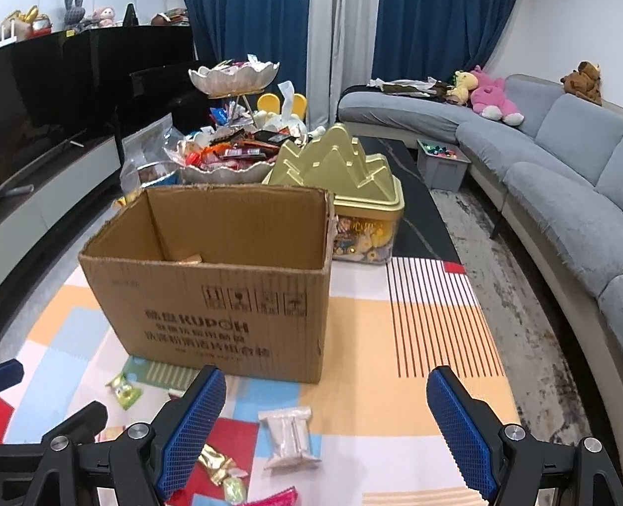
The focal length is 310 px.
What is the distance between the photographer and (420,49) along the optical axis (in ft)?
6.80

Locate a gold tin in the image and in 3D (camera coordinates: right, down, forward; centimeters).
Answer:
(347,175), at (4.6, -10.4, 39.8)

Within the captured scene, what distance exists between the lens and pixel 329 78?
2264 millimetres

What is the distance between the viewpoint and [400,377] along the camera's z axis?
1.000ft

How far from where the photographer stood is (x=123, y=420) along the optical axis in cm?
24.7

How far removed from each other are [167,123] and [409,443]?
0.77m

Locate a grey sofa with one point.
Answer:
(595,180)

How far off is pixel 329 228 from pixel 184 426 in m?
0.20

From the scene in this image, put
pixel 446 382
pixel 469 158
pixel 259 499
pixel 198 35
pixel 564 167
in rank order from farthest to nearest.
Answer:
pixel 198 35 > pixel 469 158 > pixel 564 167 > pixel 259 499 > pixel 446 382

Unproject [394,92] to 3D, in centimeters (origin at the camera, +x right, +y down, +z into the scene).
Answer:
(54.0, -109.2, 181.2)

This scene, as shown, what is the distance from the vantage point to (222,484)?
0.21 metres

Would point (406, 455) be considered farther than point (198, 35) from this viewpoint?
No

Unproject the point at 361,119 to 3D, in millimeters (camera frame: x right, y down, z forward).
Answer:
(295, -833, 1760)

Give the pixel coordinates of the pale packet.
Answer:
[290,437]

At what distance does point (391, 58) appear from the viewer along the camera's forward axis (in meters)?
2.16

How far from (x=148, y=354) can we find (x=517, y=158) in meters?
1.40

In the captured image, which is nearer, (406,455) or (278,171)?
(406,455)

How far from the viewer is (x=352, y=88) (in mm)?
2113

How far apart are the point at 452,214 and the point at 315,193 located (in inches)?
51.14

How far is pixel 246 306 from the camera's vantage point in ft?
0.75
